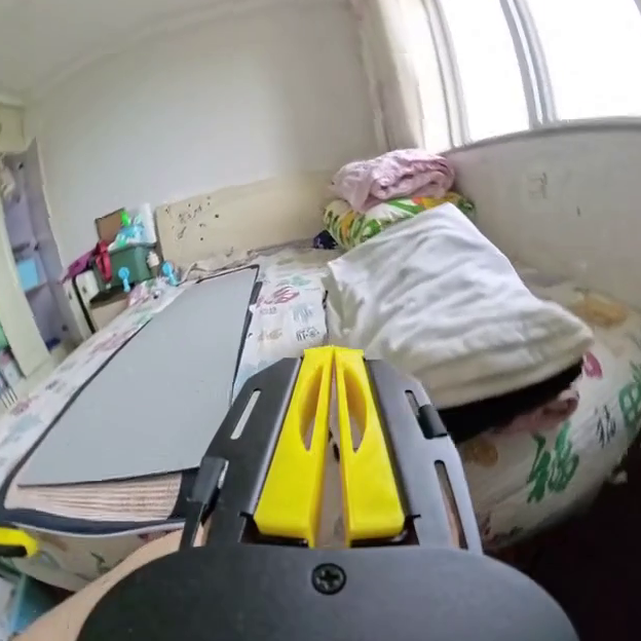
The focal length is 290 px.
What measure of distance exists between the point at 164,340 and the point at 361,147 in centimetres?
303.2

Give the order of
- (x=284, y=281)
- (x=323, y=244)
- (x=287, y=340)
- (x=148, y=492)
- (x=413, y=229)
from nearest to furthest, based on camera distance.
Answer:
(x=148, y=492) < (x=413, y=229) < (x=287, y=340) < (x=284, y=281) < (x=323, y=244)

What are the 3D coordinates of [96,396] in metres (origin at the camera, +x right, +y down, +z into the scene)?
(-0.751, 0.225, 0.783)

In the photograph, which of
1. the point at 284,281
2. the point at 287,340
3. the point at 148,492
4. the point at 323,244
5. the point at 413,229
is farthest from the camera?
the point at 323,244

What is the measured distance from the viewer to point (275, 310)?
129.6 cm

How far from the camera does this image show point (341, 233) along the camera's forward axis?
2308mm

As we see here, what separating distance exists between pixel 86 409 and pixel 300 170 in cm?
315.9

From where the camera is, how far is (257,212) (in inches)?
126.61

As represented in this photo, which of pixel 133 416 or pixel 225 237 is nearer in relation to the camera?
pixel 133 416

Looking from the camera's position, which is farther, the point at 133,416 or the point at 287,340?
the point at 287,340

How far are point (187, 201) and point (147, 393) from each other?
10.066ft

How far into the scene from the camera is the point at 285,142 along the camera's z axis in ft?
9.88

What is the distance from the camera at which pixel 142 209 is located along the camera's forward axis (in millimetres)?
3055

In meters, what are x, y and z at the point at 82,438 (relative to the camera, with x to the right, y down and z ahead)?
(-0.638, 0.286, 0.580)

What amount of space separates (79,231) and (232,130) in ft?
7.73

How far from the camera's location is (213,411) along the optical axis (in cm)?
63.1

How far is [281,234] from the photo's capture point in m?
3.29

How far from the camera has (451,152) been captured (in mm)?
1833

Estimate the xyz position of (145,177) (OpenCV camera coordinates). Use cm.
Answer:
(-209.4, -178.0, 297.8)

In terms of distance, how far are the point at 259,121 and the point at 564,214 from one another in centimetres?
313.3

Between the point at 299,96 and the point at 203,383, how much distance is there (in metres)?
3.41

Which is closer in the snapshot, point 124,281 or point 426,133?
point 426,133

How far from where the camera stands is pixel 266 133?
9.692ft
